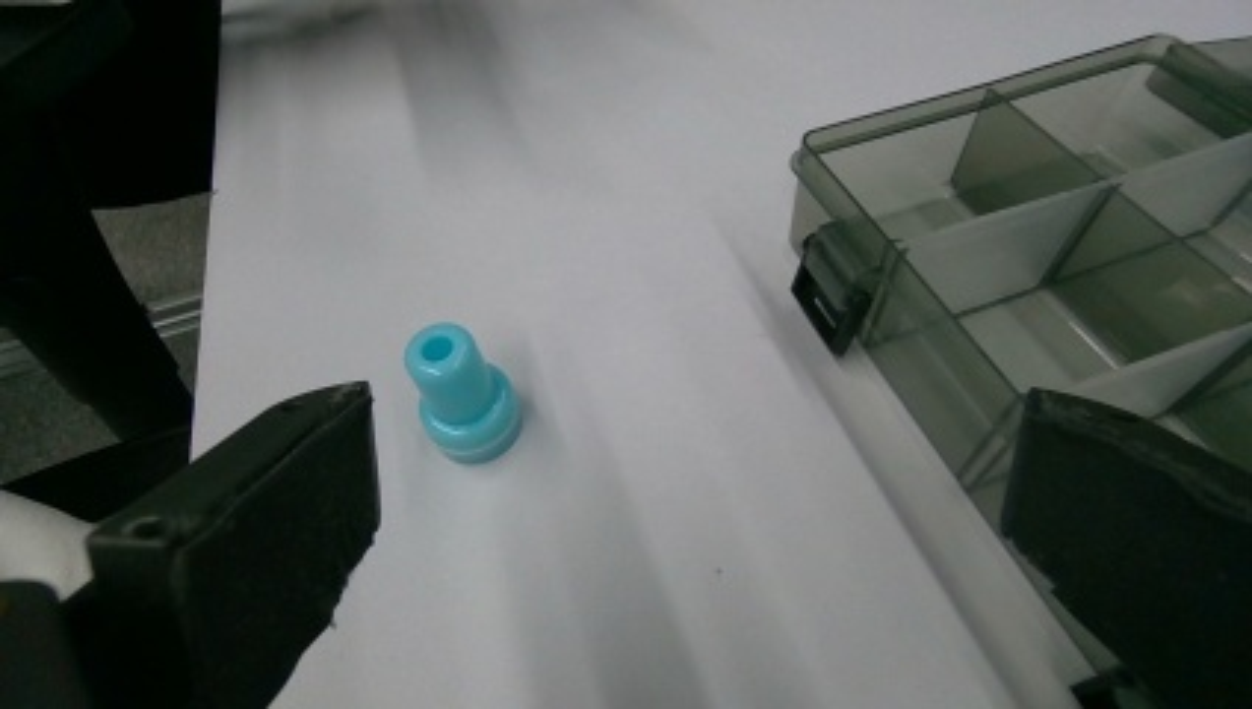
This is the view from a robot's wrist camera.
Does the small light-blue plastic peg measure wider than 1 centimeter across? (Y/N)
Y
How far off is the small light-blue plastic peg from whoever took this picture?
16 centimeters
